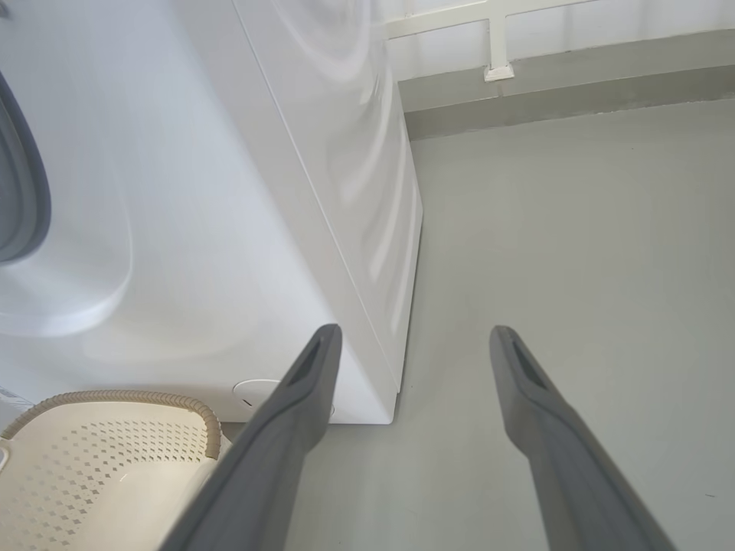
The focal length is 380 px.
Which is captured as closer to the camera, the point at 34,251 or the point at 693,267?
the point at 34,251

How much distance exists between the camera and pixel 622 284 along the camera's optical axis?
506mm

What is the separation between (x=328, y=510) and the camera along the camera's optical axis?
40.1cm

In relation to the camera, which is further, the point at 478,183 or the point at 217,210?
the point at 478,183

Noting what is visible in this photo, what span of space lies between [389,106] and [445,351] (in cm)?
34.1

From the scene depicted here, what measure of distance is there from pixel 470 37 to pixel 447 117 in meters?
0.23

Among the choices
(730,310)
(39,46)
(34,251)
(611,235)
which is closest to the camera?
(39,46)

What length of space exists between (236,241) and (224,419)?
1.073ft

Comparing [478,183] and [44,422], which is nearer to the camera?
[44,422]

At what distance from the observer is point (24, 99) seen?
227 millimetres

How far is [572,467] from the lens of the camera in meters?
0.06

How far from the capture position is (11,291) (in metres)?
0.37

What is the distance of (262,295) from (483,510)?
0.30 m

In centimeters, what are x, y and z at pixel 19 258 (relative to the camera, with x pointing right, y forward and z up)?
(-29.3, 33.8, 1.4)

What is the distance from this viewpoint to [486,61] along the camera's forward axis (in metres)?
1.01

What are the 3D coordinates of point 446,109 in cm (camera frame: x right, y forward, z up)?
(19.4, 94.4, 40.6)

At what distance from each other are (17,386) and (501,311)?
26.05 inches

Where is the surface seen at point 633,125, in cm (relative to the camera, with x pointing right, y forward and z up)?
(58.5, 79.8, 33.3)

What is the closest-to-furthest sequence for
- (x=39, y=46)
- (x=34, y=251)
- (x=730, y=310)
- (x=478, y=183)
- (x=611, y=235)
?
(x=39, y=46), (x=34, y=251), (x=730, y=310), (x=611, y=235), (x=478, y=183)

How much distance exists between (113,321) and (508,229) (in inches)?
22.82

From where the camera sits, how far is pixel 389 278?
46.4cm

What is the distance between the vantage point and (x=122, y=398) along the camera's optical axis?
420mm

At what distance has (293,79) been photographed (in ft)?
0.86
